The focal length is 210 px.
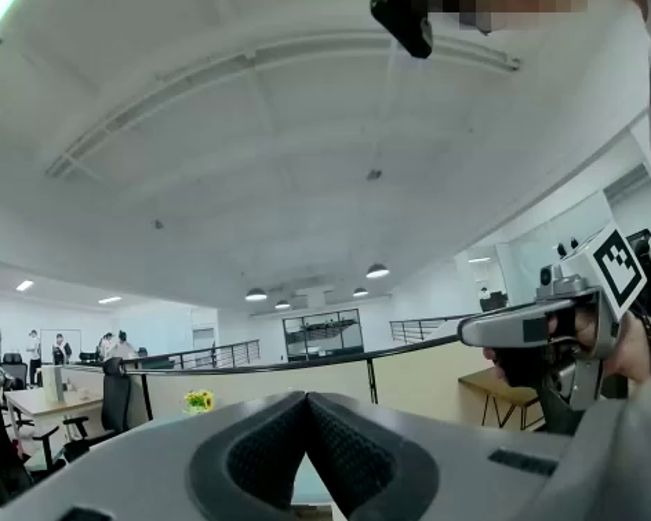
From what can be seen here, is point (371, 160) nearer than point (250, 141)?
No

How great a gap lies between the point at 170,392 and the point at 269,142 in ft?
9.947

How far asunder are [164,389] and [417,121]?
4129mm

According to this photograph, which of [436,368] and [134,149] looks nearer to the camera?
[436,368]

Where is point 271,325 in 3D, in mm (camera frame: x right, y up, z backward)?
(-1978, -2383, -7143)

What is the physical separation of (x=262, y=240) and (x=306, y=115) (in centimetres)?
293.6

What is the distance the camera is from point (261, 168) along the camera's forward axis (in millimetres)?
2966

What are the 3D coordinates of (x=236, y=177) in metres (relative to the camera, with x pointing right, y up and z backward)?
(-1.337, 1.325, -2.985)

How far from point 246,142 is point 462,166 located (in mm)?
3464

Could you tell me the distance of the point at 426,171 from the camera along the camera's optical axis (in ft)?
11.193

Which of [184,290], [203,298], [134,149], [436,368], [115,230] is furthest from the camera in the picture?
[203,298]

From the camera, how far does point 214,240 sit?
4.284 m

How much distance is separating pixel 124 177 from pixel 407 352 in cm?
403.5

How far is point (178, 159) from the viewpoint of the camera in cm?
235.8

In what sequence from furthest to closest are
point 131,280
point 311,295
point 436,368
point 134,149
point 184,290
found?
1. point 311,295
2. point 184,290
3. point 131,280
4. point 134,149
5. point 436,368

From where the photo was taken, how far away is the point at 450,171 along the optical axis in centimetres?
339.5

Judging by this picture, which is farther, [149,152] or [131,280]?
[131,280]

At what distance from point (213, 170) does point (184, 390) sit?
113.32 inches

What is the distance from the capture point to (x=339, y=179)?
3453 millimetres

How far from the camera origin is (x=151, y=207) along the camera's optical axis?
2905 millimetres

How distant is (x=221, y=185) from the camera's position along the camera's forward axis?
3039mm

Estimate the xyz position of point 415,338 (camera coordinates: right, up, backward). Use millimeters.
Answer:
(2865, -2353, -5998)

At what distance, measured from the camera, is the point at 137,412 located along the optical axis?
3.516ft
